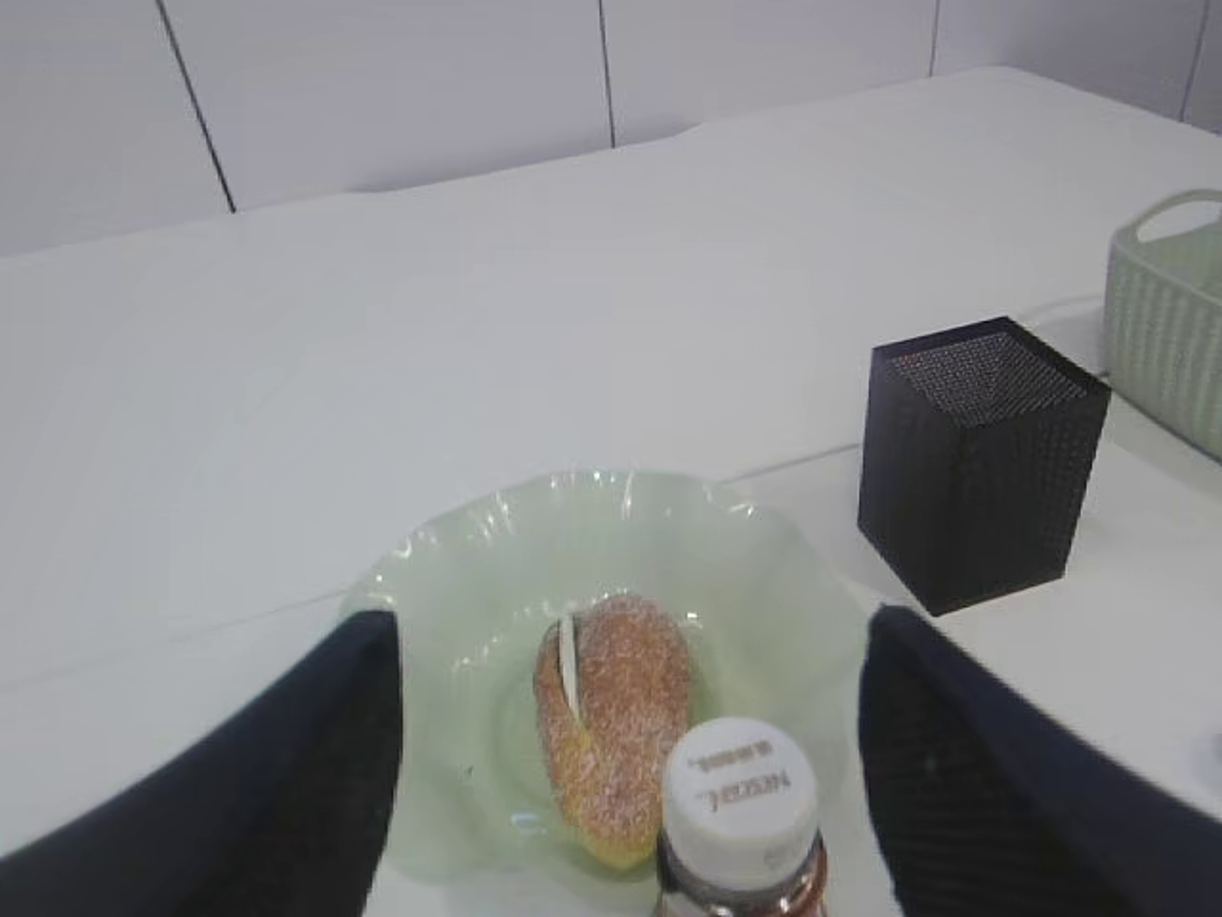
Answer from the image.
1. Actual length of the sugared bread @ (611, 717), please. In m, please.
0.097 m.
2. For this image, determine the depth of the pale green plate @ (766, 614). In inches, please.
16.2 in.
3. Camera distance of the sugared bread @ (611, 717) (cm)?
33.6 cm.
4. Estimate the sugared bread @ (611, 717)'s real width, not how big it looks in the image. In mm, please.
53 mm.
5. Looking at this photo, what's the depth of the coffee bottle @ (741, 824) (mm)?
185 mm.
